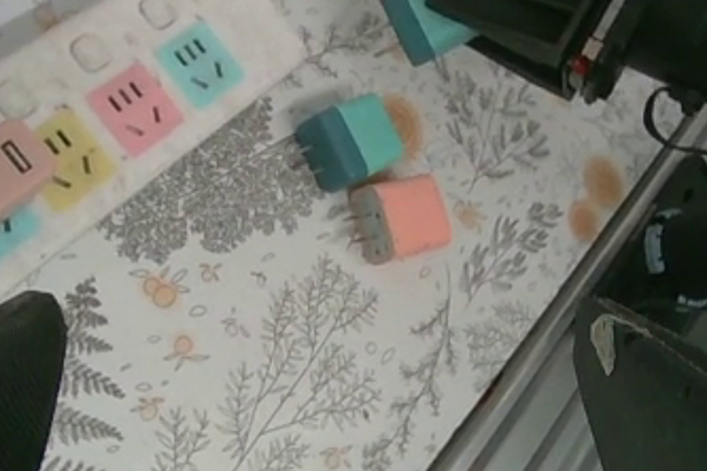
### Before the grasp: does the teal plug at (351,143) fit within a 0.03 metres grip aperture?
No.

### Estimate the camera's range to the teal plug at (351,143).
0.433 metres.

